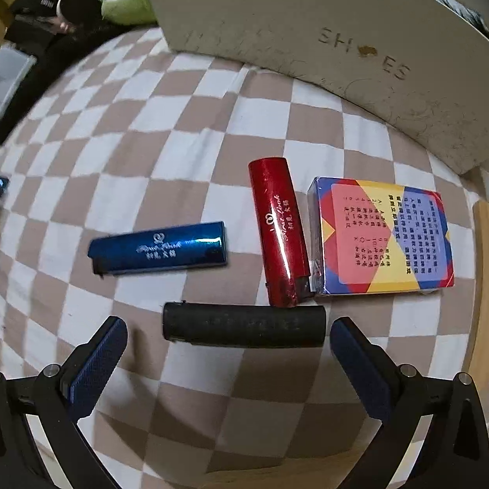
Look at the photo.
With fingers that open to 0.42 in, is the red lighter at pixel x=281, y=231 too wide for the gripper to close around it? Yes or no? Yes
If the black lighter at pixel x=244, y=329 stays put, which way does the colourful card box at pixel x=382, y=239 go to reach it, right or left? left
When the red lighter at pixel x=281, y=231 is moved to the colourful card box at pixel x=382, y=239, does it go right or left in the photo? right
